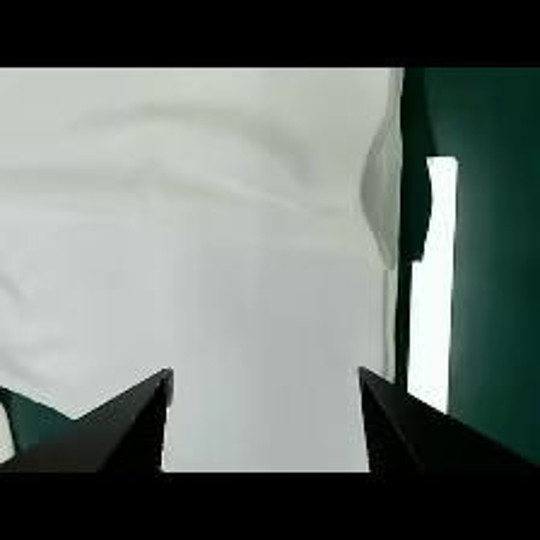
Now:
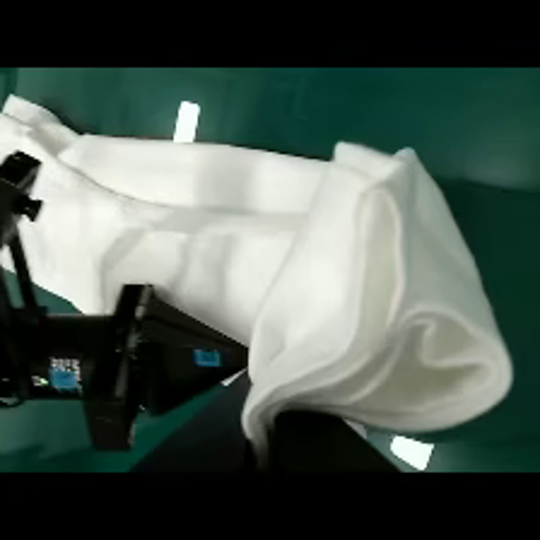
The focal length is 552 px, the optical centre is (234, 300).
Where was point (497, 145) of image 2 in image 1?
out of view
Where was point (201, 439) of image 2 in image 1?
on the gripper
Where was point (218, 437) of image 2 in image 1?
on the gripper
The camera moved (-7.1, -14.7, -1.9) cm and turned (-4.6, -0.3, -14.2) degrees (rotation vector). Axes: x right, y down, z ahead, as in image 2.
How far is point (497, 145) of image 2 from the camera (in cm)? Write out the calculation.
Match in image 1: out of view, so can't triangulate
Depth by eye ≈ 27.6 cm
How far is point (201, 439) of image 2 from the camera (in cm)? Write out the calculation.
Match in image 1: it moves with the camera, so can't triangulate
Depth by eye ≈ 11.7 cm
